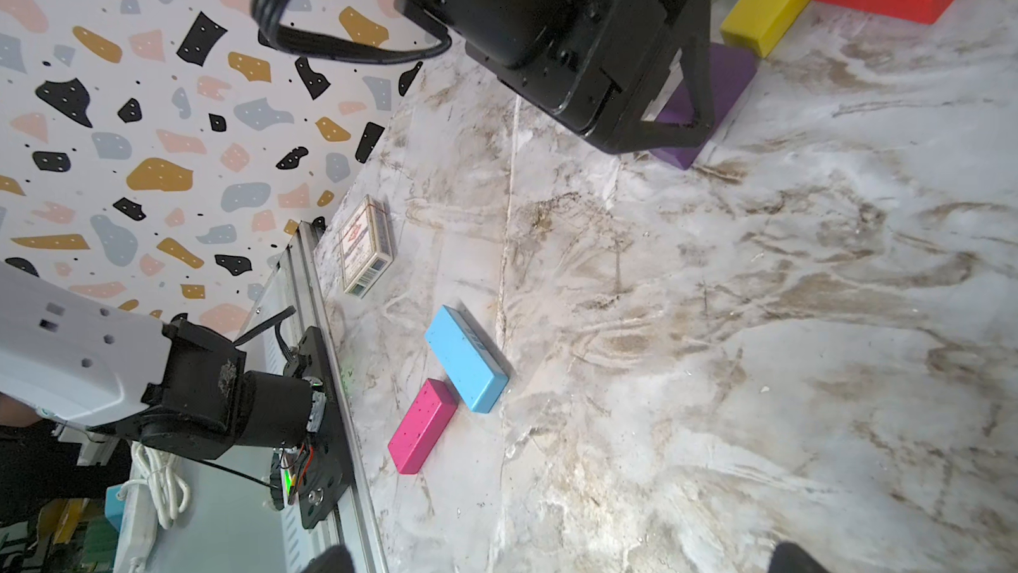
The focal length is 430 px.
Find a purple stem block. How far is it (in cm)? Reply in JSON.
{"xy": [731, 61], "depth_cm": 22.3}
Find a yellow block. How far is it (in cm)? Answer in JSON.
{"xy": [764, 14], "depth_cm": 21.9}
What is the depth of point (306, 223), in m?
0.61
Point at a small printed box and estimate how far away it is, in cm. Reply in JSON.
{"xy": [367, 256], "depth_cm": 41.2}
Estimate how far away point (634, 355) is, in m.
0.23
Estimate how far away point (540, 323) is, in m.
0.28
